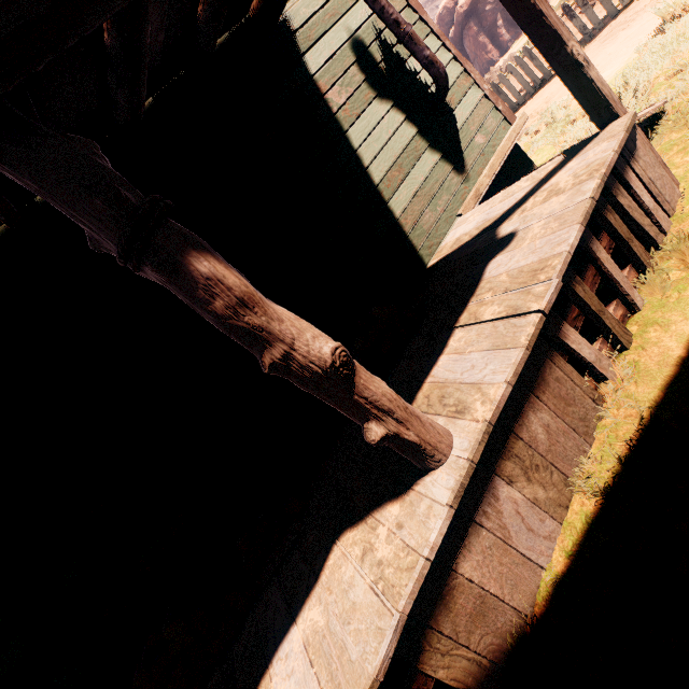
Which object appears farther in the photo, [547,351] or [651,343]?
[651,343]

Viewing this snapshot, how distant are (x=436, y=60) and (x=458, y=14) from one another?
78.9 feet

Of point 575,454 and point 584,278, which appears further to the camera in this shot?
point 584,278

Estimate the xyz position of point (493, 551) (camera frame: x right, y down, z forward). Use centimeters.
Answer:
(81, 112, 186)

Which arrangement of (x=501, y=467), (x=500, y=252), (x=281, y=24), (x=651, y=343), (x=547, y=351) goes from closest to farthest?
1. (x=501, y=467)
2. (x=547, y=351)
3. (x=651, y=343)
4. (x=500, y=252)
5. (x=281, y=24)

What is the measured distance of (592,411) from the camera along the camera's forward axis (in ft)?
7.44

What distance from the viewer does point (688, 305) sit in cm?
228

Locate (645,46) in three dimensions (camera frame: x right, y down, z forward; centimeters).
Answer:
(459, -454, 525)

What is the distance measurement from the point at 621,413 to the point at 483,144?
4.07m

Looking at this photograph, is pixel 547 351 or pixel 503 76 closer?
pixel 547 351

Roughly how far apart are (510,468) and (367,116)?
406 cm

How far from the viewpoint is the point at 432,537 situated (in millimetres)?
1642

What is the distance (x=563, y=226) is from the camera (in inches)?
93.6

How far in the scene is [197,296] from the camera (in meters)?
1.50

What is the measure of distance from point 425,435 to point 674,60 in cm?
604

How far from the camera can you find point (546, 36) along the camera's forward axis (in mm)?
2596

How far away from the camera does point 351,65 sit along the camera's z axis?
405cm

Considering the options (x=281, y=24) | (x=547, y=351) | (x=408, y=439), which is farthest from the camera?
(x=281, y=24)

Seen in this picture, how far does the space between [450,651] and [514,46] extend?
2650cm

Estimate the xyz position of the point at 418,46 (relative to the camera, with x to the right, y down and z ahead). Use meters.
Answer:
(0.84, -3.40, 3.94)

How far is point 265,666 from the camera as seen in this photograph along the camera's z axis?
2.01 metres

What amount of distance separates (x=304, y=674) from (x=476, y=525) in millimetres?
1159

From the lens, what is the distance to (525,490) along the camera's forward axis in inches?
78.4
